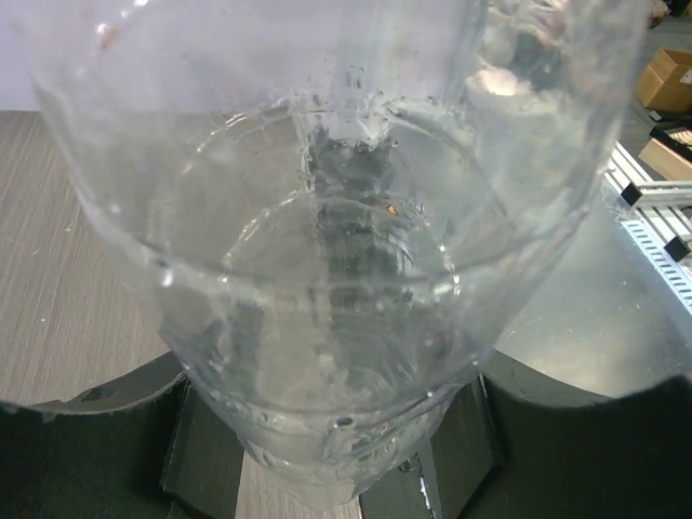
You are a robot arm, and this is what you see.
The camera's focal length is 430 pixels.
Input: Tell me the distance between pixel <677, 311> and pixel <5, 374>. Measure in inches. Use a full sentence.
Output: The Euclidean distance from pixel <677, 311> to pixel <5, 374> measures 29.7 inches.
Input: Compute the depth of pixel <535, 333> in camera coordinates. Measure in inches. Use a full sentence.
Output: The z-distance from the camera to pixel <535, 333> is 19.5 inches.
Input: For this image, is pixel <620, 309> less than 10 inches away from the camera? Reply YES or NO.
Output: NO
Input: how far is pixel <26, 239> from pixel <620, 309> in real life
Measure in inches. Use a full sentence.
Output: distance from pixel <620, 309> to pixel <26, 239> is roughly 28.5 inches
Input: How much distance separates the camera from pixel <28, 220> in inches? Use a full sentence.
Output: Looking through the camera, pixel <28, 220> is about 19.8 inches away.
